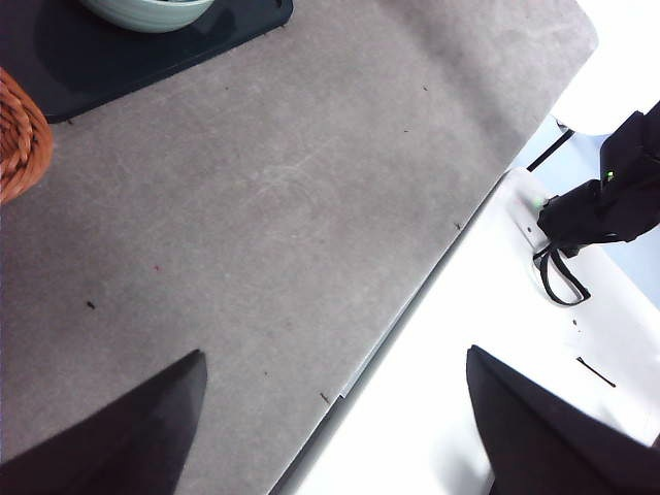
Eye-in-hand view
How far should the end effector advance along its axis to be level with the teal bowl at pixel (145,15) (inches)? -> 9.1 inches.
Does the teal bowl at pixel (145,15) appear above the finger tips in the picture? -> Yes.
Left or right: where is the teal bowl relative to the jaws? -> Left.
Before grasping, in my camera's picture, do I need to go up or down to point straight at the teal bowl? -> Up.
